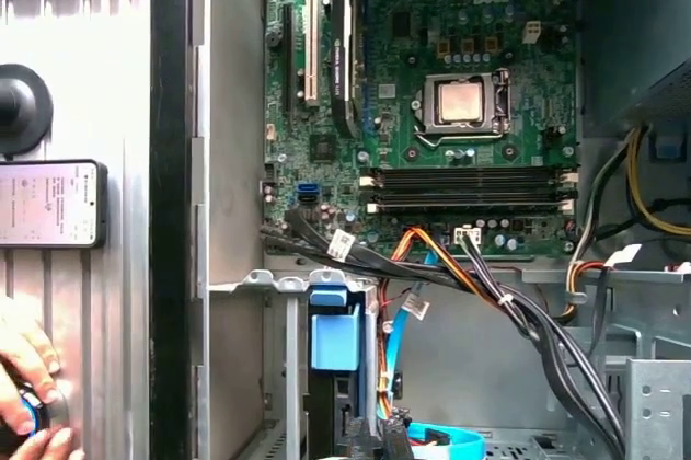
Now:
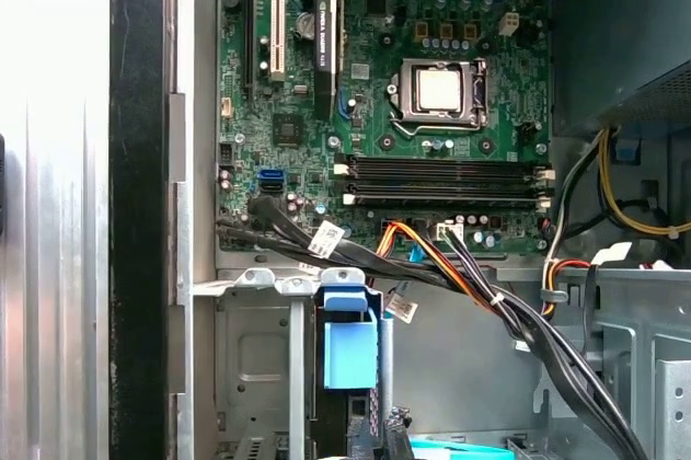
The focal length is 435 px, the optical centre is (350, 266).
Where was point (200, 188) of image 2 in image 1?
[248, 202]
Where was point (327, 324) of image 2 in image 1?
[315, 316]
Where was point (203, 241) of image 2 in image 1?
[250, 247]
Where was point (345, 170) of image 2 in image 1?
[370, 182]
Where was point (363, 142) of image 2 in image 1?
[389, 155]
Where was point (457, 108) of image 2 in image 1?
[478, 118]
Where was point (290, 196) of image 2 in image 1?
[323, 206]
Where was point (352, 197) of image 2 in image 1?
[374, 206]
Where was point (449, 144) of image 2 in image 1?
[470, 152]
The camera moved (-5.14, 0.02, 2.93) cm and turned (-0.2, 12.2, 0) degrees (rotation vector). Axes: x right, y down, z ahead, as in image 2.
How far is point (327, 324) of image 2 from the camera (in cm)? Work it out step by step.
Same point in image 1: (315, 316)
Lens distortion: small
With the camera's turn undone = (315, 316) rotated by (0.2, -12.2, 0) degrees = (219, 316)
Disparity in x = 219 - 327 = -108 px
Pixels from centre = 219 - 350 = -131 px
Depth = (focal length * move right - pixels from centre * move ahead) / disparity = (435 * (-5.14) - (-131) * 2.93) / (-108) = (-2235.9 - (-383.83)) / (-108) = -1852.07 / (-108) = 17.1 cm
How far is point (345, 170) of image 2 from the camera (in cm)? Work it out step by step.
Same point in image 1: (370, 182)
Lens distortion: small
With the camera's turn undone = (370, 182) rotated by (0.2, -12.2, 0) degrees = (277, 179)
Disparity in x = 277 - 345 = -68 px
Pixels from centre = 277 - 350 = -73 px
Depth = (focal length * move right - pixels from centre * move ahead) / disparity = (435 * (-5.14) - (-73) * 2.93) / (-68) = (-2235.9 - (-213.89)) / (-68) = -2022.01 / (-68) = 29.7 cm
